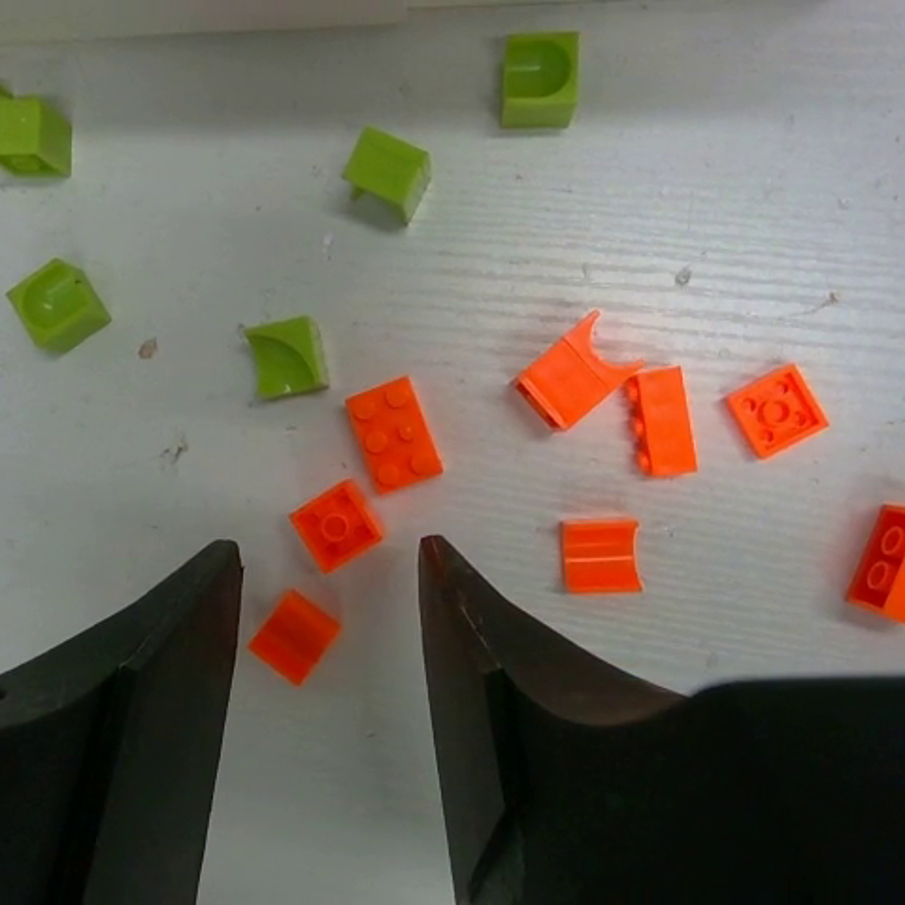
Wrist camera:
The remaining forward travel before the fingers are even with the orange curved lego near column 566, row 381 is 1.3 in.
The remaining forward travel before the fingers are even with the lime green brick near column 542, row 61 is 3.6 in.
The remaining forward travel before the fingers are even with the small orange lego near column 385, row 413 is 1.5 in.
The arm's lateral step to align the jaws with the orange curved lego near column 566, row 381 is 2.0 in right.
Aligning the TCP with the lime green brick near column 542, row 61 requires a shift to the right.
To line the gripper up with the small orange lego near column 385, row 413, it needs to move 0.5 in right.
